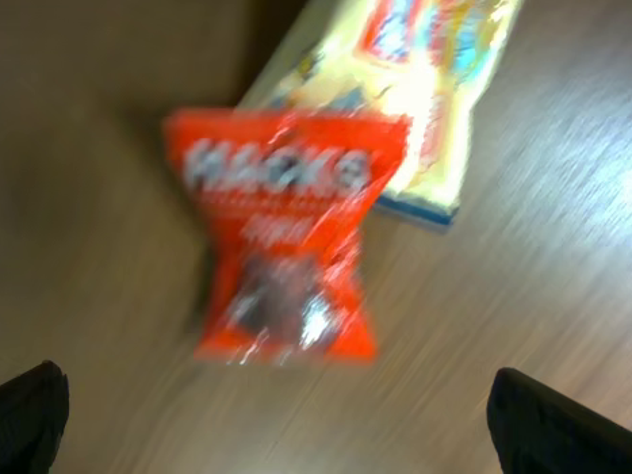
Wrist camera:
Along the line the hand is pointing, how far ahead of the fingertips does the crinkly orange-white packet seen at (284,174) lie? About 0.136 m, forward only.
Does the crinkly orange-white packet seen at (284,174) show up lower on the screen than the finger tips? No.
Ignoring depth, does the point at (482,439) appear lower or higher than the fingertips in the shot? The point at (482,439) is lower in the shot.
